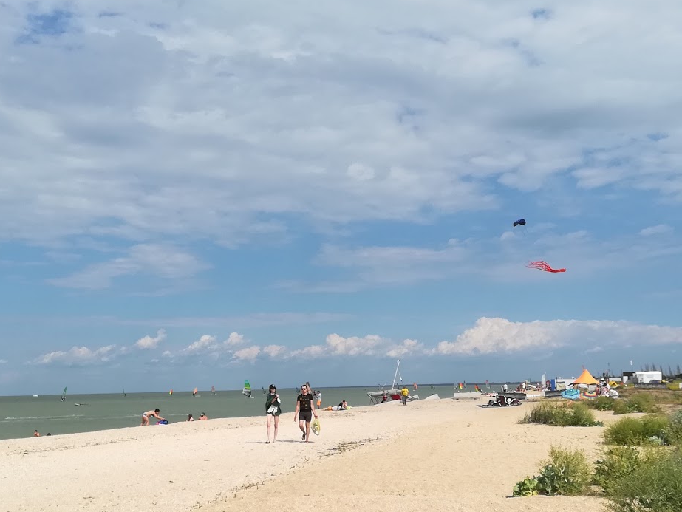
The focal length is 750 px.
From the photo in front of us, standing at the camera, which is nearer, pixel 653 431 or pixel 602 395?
pixel 653 431

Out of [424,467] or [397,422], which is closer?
[424,467]

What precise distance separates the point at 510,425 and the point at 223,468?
12194 millimetres

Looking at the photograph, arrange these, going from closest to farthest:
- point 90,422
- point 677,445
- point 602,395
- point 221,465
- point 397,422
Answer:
point 677,445, point 221,465, point 397,422, point 602,395, point 90,422

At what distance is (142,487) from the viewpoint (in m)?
14.5

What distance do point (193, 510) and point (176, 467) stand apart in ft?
21.6

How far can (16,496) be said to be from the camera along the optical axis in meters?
14.1

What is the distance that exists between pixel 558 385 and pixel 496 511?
58.3m

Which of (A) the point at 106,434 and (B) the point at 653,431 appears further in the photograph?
(A) the point at 106,434

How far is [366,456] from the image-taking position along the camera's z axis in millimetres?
17884

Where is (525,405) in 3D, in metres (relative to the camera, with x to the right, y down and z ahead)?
(12.20, 9.97, 49.14)

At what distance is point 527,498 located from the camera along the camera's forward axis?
33.5 ft

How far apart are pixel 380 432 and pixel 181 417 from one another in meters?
39.8

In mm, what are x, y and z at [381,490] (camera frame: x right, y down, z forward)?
(666, 3863, 12082)

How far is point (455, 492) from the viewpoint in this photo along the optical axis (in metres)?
11.4

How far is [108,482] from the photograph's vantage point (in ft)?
50.7

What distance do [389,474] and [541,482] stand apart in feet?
13.3

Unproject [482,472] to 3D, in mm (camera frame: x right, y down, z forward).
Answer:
(2627, 4035, 13672)

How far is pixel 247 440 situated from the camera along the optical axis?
966 inches

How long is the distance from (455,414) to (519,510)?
32261mm

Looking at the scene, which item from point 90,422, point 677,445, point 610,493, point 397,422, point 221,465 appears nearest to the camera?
point 610,493

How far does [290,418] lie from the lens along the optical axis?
3951cm

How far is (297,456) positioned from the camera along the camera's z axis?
19092 millimetres
